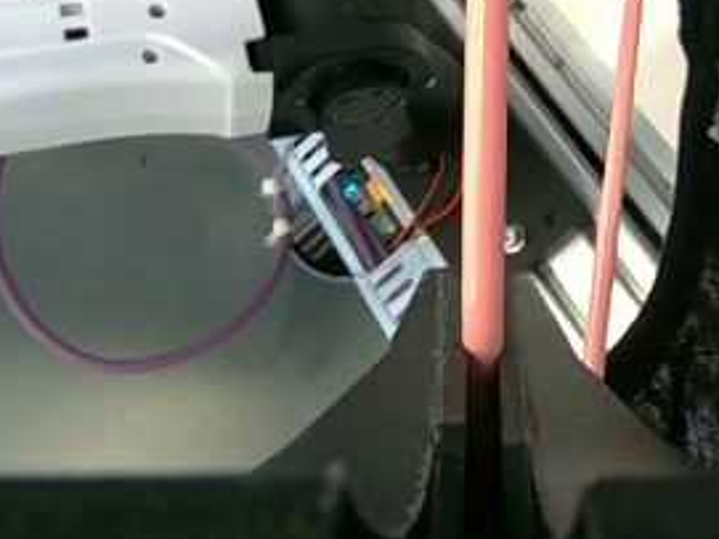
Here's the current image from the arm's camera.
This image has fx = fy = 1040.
Please report the distance between the lens and the point at 455,396.
3.9 inches
What's the length of the vector from the point at 574,415 to the point at 542,128?
16.0 inches
Estimate how far from the lens the point at 118,115 is.
15.4 inches
what is distance of the point at 415,205 to the camera
20.6 inches
